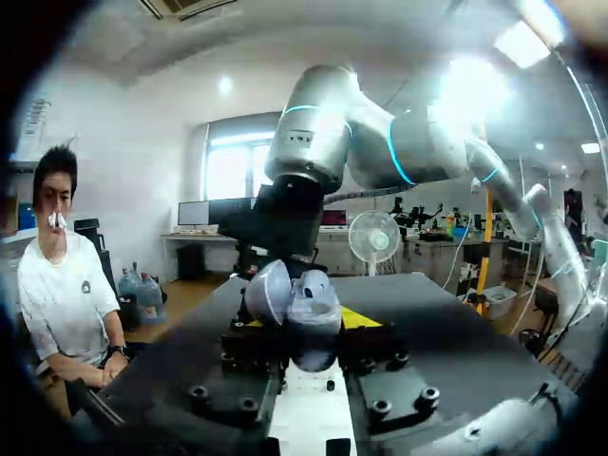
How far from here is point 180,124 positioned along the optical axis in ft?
7.802

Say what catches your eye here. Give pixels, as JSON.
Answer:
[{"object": "white wall", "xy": [123, 152]}, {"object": "vent", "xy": [180, 9]}, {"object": "bright window", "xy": [229, 170]}]

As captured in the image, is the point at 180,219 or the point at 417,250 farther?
the point at 180,219

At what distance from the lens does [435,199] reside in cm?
264.8

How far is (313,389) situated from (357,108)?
0.366 metres

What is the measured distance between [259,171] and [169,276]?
2127mm

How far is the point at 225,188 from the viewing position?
9.539 feet

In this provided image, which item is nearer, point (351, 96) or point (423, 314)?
point (351, 96)

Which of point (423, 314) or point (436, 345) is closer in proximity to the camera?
point (436, 345)

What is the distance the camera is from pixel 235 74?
1694 millimetres

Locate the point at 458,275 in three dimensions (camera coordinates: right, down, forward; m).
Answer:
(1.255, 0.368, 1.366)

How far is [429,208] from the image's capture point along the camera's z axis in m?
2.668

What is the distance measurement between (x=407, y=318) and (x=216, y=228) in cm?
248.8

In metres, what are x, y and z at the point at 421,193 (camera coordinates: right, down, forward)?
(1.635, -0.589, 2.666)

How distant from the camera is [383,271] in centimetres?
212.5

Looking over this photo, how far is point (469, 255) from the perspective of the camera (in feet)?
4.720

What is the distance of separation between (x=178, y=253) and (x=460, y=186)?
4634mm

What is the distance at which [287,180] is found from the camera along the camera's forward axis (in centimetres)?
20.5
